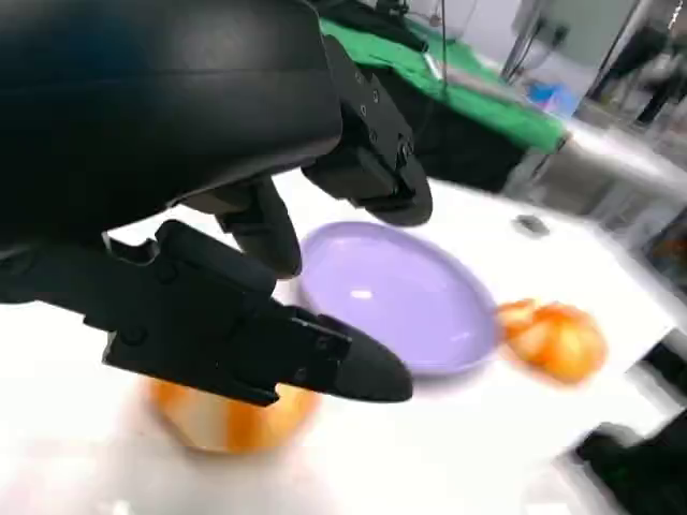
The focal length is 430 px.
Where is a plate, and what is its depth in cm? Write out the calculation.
Position in the image: (429, 332)
Edge pixels: (307, 235), (491, 352)
Size in pixels = sqrt((491 - 307)^2 + (352 - 235)^2) = 218 px
Physical size: about 19.5 cm
Distance = focal length * physical size / size in pixels = 430 * 19.5 / 218 = 38.5 cm
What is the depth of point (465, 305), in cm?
42.9
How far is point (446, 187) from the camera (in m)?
0.704
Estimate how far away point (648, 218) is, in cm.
216.1
